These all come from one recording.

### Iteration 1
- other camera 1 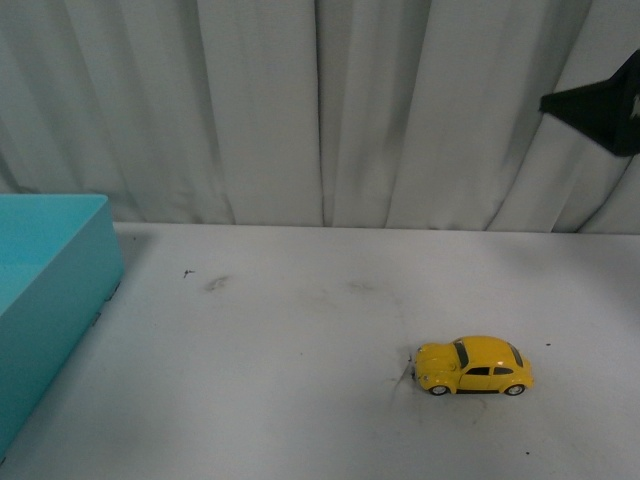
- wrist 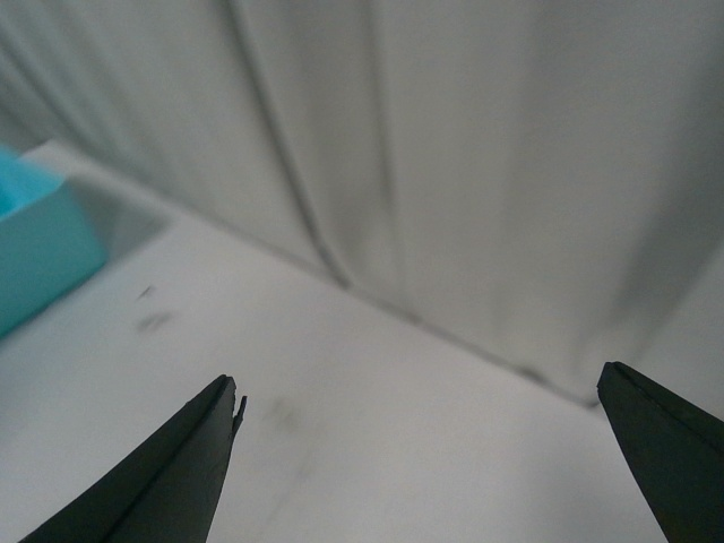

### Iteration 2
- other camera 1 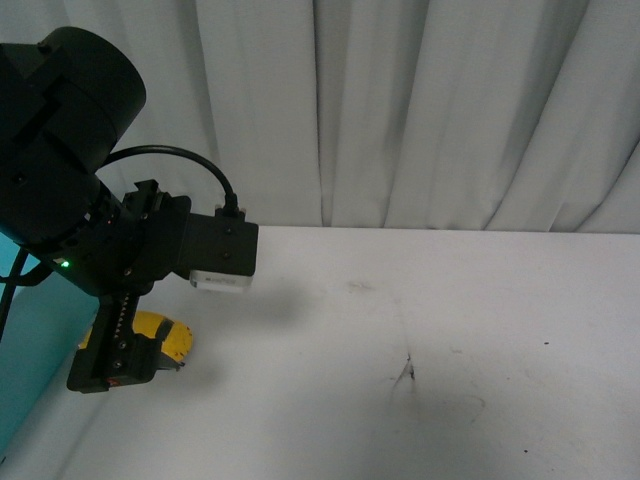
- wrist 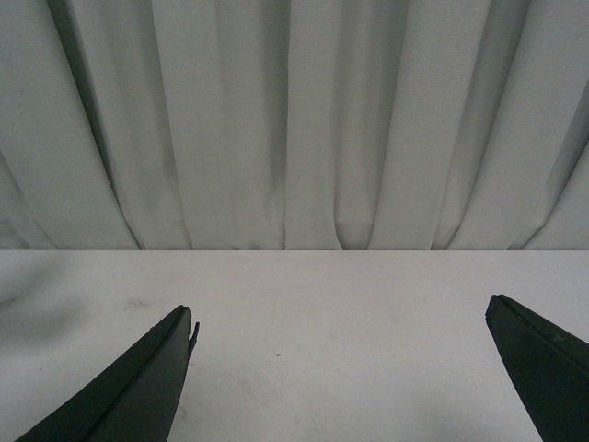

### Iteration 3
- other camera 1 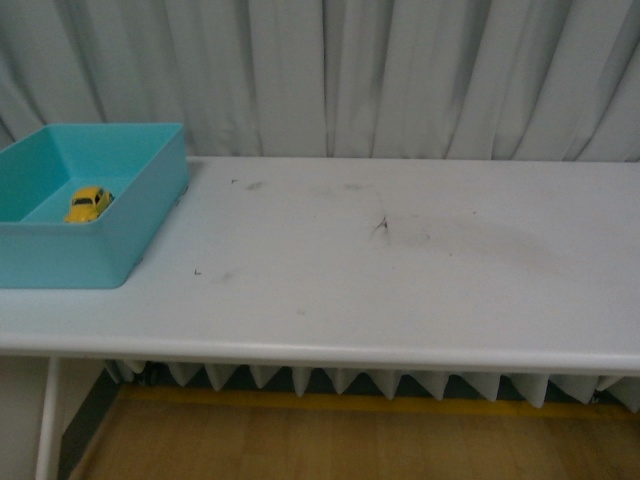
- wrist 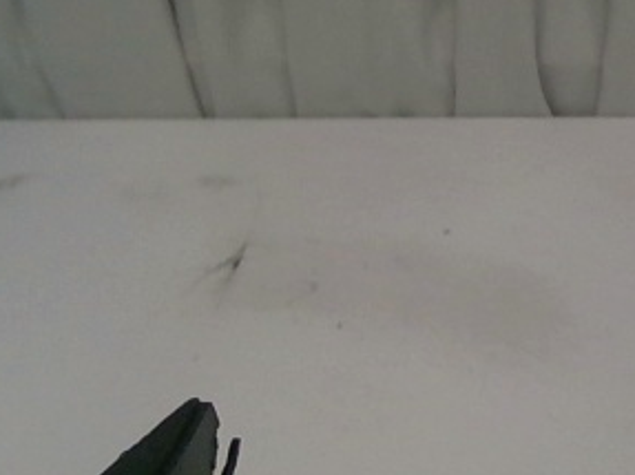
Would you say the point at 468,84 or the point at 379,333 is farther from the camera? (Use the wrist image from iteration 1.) the point at 379,333
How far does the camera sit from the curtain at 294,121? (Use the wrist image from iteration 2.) 43.6 cm
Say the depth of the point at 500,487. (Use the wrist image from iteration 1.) 30.1 cm
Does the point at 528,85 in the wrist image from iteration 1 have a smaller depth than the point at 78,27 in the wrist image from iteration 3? yes
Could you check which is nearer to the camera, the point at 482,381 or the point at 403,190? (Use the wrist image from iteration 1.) the point at 403,190
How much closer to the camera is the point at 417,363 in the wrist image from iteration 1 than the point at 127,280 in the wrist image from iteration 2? 15.8 cm
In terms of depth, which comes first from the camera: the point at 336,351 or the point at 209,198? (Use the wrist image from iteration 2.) the point at 336,351
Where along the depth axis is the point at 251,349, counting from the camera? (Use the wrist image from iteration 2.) 41.9 cm
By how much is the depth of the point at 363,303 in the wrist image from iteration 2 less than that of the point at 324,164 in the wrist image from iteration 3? 23.1 cm
